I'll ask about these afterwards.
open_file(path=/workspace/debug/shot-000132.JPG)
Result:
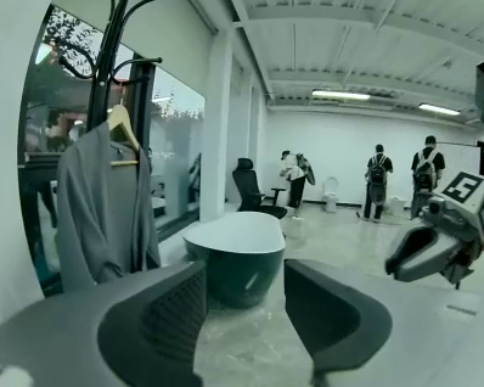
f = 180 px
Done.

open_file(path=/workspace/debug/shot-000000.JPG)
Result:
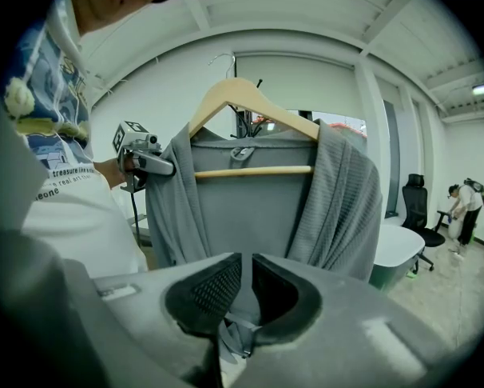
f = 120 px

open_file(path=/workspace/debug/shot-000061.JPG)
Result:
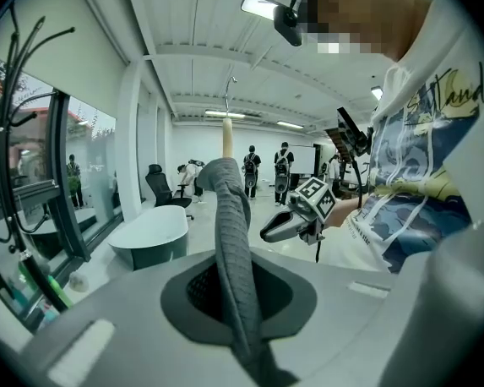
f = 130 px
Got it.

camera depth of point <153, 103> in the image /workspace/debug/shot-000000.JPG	3.1 ft
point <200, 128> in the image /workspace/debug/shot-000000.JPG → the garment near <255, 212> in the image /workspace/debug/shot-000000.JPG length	0.6 ft
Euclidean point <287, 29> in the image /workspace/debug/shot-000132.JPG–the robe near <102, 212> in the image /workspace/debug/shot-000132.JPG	9.1 ft
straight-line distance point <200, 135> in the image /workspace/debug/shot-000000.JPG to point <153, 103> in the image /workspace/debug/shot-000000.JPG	4.7 ft
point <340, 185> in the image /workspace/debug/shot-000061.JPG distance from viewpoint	13.2 ft
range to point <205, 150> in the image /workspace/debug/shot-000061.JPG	13.9 ft
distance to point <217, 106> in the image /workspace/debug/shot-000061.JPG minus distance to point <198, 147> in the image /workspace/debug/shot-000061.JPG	-3.8 ft
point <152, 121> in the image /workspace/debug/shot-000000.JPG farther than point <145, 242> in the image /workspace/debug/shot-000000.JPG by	1.0 ft
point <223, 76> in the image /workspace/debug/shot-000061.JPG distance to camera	6.3 ft
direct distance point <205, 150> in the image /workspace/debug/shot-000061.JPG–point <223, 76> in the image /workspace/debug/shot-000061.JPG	8.6 ft
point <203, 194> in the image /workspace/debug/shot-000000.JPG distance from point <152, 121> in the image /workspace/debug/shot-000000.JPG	4.5 ft
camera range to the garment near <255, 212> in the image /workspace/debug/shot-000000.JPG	0.6 ft
